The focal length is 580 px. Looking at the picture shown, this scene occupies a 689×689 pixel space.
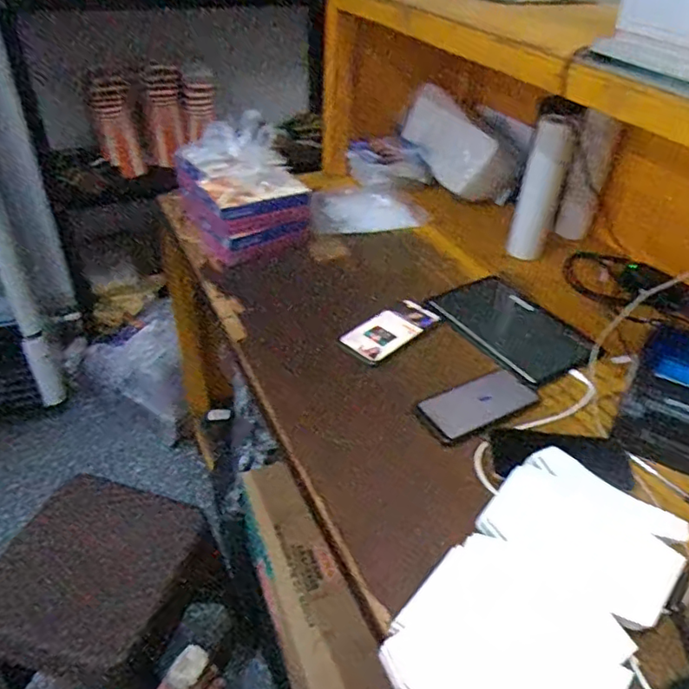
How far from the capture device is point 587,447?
28.70 inches

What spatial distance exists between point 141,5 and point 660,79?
4.396 feet

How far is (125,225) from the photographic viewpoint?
1896mm

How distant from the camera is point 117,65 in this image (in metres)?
1.414

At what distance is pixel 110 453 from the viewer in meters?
1.678

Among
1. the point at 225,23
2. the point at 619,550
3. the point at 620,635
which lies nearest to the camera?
the point at 620,635

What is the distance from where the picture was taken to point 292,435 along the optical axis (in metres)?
0.733

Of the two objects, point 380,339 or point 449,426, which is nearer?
point 449,426

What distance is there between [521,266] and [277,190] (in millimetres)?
468

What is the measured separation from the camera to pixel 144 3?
57.72 inches

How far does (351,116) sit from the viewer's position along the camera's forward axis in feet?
4.180

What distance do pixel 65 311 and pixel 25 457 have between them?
0.473 meters

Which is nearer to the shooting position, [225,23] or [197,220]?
[197,220]

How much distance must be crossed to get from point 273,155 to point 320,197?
138 millimetres

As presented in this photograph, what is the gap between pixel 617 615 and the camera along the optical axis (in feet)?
1.803

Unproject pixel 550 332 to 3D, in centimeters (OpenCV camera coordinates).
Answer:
(32.1, -1.8, 89.5)

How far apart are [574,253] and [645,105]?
0.503 m

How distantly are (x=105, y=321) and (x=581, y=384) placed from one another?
1.547 meters

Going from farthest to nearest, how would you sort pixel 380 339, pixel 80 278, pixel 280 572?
pixel 80 278, pixel 280 572, pixel 380 339

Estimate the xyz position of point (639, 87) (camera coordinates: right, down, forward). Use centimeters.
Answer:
(31.5, -27.5, 61.4)

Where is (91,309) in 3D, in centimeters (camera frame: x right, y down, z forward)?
(-86.2, -12.0, 196.0)

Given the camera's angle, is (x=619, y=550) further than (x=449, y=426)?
No

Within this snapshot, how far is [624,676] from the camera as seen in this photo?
19.71 inches
